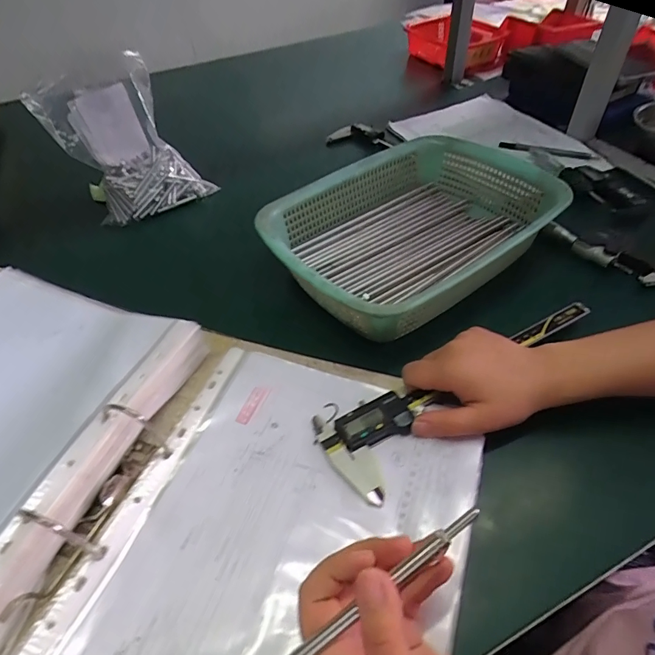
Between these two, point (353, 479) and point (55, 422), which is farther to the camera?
point (55, 422)

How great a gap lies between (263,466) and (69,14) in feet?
6.027

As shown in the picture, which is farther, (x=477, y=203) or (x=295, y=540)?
(x=477, y=203)

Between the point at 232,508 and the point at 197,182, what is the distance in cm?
46.8

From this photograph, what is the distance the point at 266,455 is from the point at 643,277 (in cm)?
40.4

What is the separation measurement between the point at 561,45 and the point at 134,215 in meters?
0.670

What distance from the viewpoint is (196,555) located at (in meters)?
0.292

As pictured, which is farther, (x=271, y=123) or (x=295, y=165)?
(x=295, y=165)

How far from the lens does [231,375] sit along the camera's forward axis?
385mm

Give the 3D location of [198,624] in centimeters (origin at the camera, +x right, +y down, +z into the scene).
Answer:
(-8.0, 18.4, 26.6)

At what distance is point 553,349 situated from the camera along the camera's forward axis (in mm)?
342

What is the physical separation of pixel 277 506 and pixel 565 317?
0.310 meters

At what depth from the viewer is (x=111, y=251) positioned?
650mm

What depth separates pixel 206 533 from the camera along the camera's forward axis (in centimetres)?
30.1

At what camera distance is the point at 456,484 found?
0.315 meters

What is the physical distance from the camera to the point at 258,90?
1.266 m

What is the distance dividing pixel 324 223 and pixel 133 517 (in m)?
0.363

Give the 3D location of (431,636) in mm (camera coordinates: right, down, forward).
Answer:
(61, 182, 253)

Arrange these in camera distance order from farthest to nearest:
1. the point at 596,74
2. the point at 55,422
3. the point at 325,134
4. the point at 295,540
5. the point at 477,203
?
the point at 325,134
the point at 596,74
the point at 477,203
the point at 55,422
the point at 295,540

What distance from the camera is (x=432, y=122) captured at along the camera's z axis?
2.551 feet

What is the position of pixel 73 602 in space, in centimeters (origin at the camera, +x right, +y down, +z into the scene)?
(-16.0, 17.4, 27.2)

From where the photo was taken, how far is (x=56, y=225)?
640mm

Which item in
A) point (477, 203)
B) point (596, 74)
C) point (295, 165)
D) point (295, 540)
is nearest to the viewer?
point (295, 540)
